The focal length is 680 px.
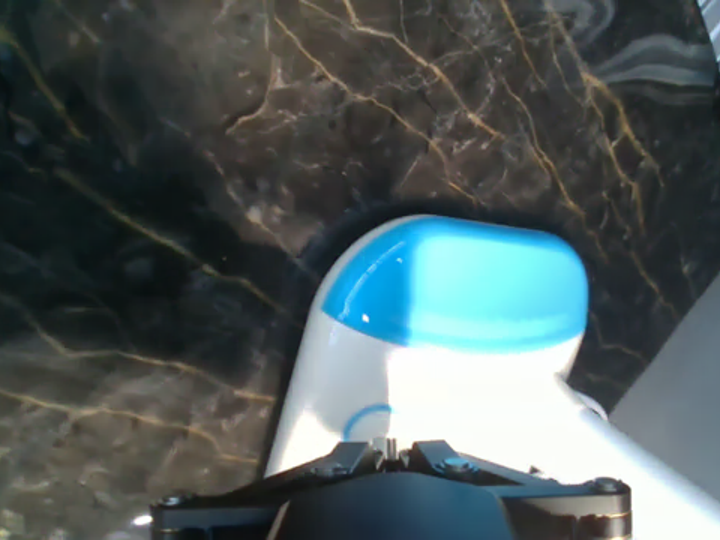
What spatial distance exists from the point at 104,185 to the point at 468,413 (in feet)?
0.579

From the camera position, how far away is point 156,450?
0.263m

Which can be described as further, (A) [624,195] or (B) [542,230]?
(A) [624,195]

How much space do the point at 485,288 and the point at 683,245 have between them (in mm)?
184

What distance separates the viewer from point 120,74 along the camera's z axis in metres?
0.204

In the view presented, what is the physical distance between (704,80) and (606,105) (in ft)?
0.244

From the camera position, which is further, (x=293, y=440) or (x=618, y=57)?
(x=618, y=57)

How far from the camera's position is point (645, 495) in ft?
0.872

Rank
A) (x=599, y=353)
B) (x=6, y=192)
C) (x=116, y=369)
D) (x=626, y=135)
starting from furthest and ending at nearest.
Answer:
(x=599, y=353), (x=626, y=135), (x=116, y=369), (x=6, y=192)

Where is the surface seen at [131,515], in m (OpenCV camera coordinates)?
(-0.088, 0.094, 0.269)

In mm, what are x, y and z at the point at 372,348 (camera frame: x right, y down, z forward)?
(5, 31, 265)

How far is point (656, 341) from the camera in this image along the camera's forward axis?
42.6 cm

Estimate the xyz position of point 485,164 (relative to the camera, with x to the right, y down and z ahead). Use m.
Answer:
(0.054, -0.046, 0.291)

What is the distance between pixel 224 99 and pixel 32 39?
0.183 ft

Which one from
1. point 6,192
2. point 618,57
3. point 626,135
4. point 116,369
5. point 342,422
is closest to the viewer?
point 6,192

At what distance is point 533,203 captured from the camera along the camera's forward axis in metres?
0.316

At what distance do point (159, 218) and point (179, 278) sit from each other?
2.3cm

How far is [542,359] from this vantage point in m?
0.313

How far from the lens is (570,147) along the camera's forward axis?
1.032ft

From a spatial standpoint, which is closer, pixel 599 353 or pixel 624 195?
pixel 624 195

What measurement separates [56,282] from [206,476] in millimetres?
106

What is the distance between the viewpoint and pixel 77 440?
244 millimetres

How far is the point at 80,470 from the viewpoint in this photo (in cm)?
25.0
